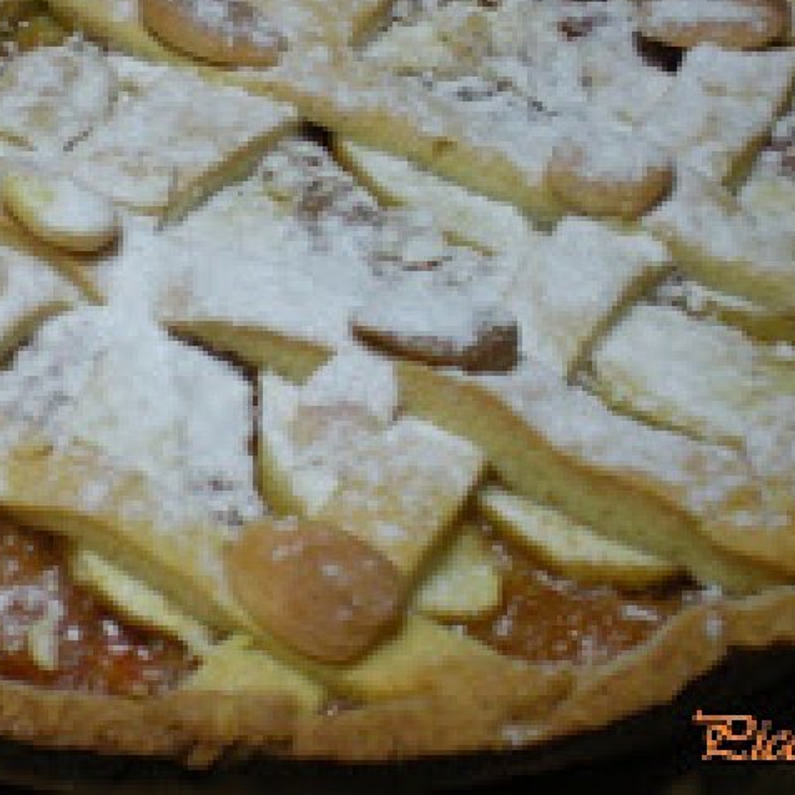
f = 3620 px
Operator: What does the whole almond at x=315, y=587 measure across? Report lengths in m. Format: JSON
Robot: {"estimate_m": 0.017}
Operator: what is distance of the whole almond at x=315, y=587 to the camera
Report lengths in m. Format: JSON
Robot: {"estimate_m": 0.491}
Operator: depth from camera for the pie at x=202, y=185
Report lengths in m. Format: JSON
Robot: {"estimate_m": 0.556}
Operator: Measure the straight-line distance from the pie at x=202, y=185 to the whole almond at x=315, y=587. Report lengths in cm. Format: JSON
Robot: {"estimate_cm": 8.5}
